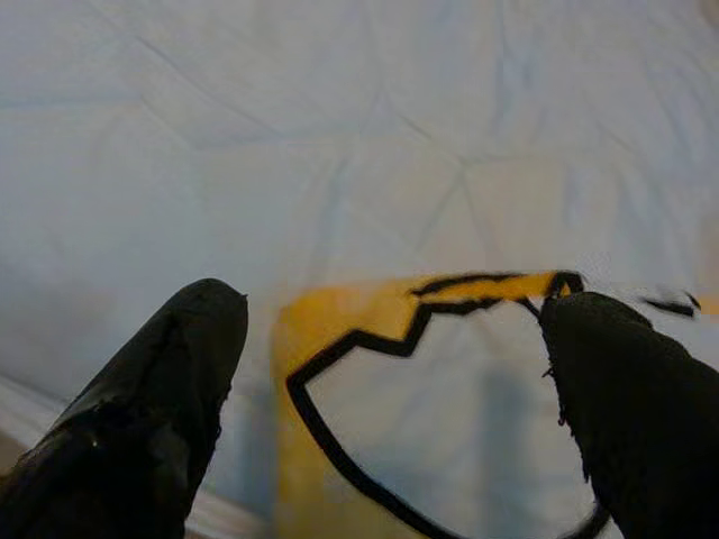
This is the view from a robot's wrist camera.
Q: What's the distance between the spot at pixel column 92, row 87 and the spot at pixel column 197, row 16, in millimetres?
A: around 58 millimetres
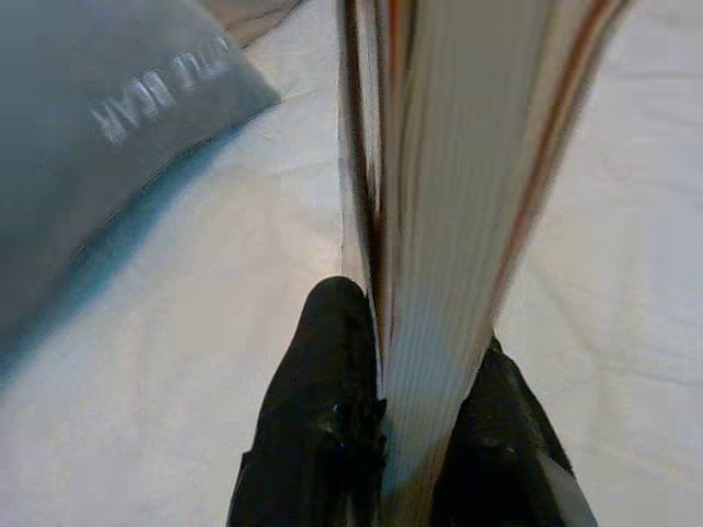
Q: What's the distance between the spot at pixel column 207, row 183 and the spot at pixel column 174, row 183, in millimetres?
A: around 28 millimetres
